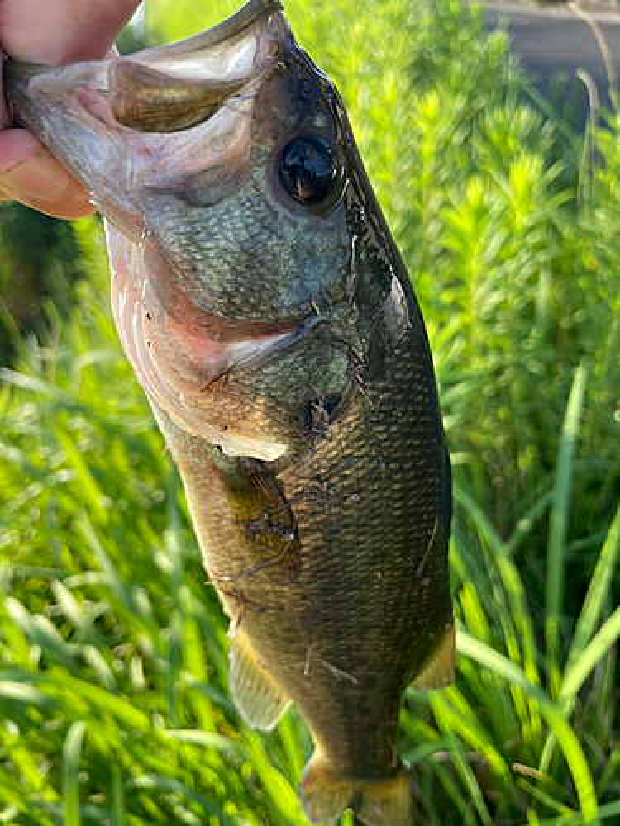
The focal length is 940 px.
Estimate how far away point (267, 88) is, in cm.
39.5
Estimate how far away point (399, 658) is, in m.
0.479
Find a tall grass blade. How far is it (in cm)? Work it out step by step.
Pixel: (562, 531)
Edge pixels: (553, 696), (582, 365)
Size in the image = sqrt((582 - 553)^2 + (696 - 365)^2) = 332 px
Actual size: about 22.0 cm
Distance = focal length * actual size / size in the image = 940 * 22.0 / 332 = 62.3 cm
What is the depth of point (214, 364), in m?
0.420
